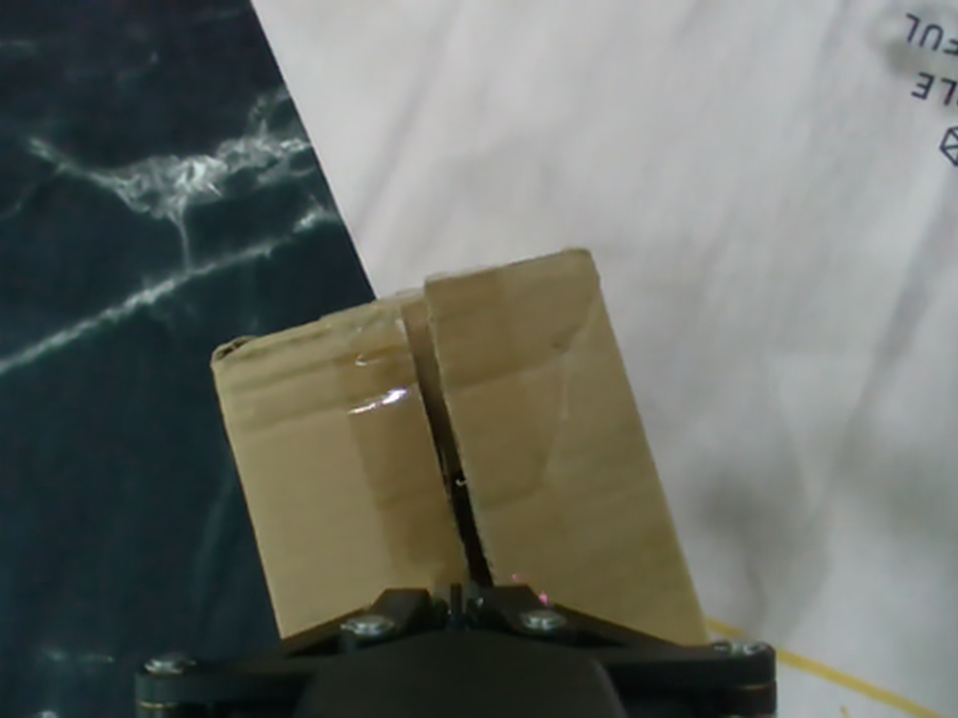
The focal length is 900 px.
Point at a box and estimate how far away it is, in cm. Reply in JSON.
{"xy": [452, 385], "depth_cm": 21.7}
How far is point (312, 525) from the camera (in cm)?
24.5
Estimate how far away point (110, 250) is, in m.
0.398
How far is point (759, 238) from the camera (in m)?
0.384
